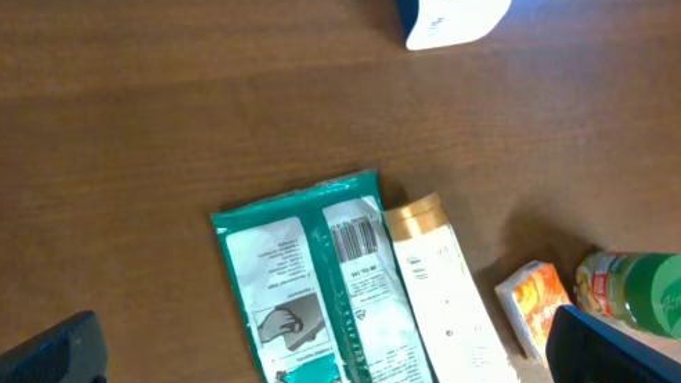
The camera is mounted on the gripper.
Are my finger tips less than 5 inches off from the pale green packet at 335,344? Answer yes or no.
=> no
